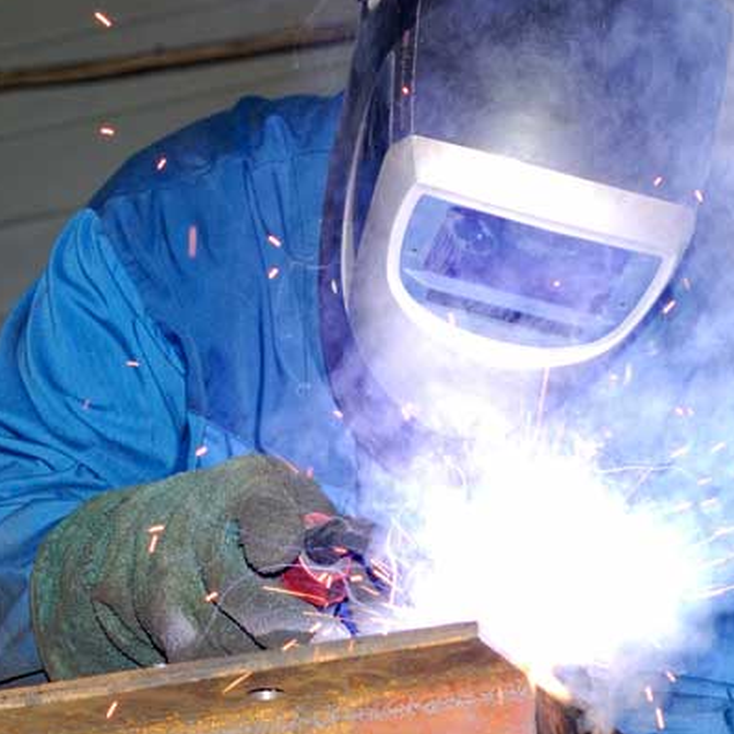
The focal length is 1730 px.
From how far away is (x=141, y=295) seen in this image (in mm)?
2203

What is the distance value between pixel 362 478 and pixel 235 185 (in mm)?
428

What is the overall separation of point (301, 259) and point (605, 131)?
1.86 ft

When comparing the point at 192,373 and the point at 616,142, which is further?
the point at 192,373

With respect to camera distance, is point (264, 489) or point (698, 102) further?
point (698, 102)

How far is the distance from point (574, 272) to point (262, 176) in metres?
0.61

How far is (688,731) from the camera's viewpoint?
1.91 m

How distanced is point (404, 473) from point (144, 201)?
1.80ft

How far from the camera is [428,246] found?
70.6 inches

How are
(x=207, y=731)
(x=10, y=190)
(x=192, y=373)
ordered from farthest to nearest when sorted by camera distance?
(x=10, y=190) → (x=192, y=373) → (x=207, y=731)

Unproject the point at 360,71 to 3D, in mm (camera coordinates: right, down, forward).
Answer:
(-7, -343, 2011)

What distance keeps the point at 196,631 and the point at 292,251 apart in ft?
3.00

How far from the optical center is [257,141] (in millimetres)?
2282

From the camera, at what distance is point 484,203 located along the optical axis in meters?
1.71

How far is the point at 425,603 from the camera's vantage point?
147cm

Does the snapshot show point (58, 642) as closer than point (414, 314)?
Yes

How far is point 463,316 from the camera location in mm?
1803

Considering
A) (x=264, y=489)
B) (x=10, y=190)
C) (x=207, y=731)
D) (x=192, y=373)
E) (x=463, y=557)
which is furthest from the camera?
(x=10, y=190)

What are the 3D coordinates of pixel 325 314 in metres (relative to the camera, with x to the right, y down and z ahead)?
(-0.05, -0.06, 2.03)

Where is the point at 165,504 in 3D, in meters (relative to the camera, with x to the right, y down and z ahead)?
(-0.17, 0.12, 1.46)

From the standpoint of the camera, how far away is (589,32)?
1.79m

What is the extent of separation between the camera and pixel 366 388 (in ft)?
6.49

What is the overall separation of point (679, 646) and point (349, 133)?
28.1 inches
